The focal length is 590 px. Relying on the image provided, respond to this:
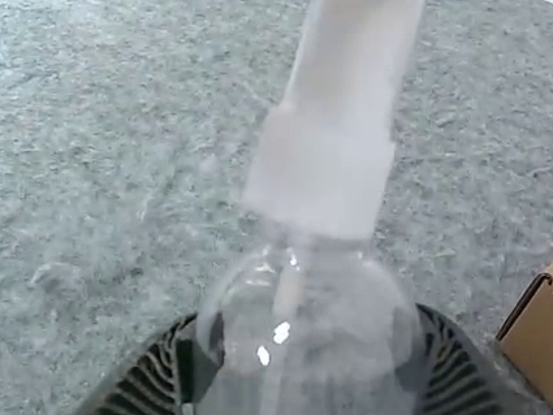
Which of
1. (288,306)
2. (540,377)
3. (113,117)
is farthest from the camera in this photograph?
(113,117)

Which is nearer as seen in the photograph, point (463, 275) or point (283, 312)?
point (283, 312)

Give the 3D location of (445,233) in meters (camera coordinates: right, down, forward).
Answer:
(0.078, 0.012, 0.266)

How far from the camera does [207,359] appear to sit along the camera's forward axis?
0.117 meters

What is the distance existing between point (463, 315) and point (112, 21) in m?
0.255

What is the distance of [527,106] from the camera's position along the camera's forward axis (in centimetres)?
33.4

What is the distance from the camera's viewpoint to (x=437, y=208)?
275mm

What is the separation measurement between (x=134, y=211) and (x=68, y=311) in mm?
51

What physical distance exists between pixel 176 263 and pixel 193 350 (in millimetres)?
132

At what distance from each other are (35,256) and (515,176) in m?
0.230

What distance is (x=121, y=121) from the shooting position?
0.978 feet

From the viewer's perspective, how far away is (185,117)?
302 millimetres

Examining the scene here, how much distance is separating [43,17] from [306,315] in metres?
0.301

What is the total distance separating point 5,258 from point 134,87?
0.362ft

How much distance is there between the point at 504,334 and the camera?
226 mm

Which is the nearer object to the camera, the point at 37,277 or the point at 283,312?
the point at 283,312

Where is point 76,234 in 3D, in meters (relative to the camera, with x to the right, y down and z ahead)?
(-0.084, 0.011, 0.257)

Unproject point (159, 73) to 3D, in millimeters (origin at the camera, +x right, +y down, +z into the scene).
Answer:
(-62, -72, 322)

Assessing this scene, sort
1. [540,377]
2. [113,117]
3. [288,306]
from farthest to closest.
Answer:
[113,117] > [540,377] > [288,306]

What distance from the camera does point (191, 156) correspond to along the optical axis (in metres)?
0.285

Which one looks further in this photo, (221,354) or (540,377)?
(540,377)

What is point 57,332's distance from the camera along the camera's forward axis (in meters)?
0.230

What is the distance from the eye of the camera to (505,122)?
0.324m
